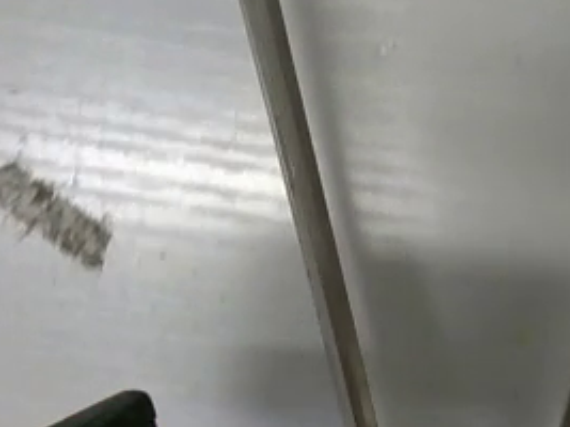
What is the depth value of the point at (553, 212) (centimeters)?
16.3 centimeters
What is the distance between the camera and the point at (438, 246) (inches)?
6.6 inches
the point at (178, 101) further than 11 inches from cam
no
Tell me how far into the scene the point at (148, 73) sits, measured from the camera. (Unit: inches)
7.1 inches
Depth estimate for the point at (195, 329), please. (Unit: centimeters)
18.0 centimeters
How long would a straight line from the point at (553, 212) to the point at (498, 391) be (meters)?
0.039 meters
